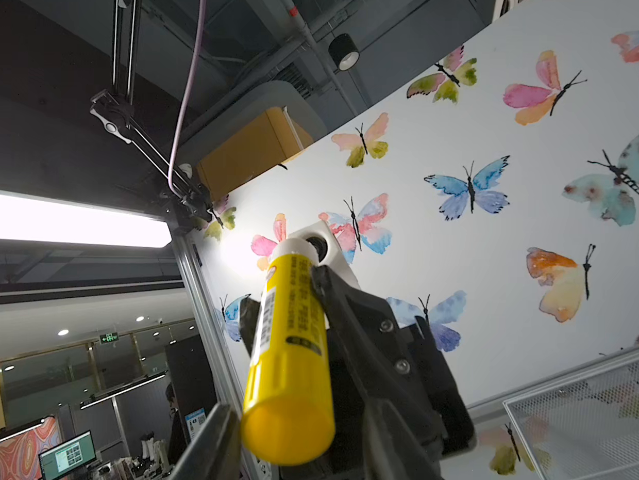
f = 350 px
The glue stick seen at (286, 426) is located 0.4 centimetres from the end effector's fingertips.
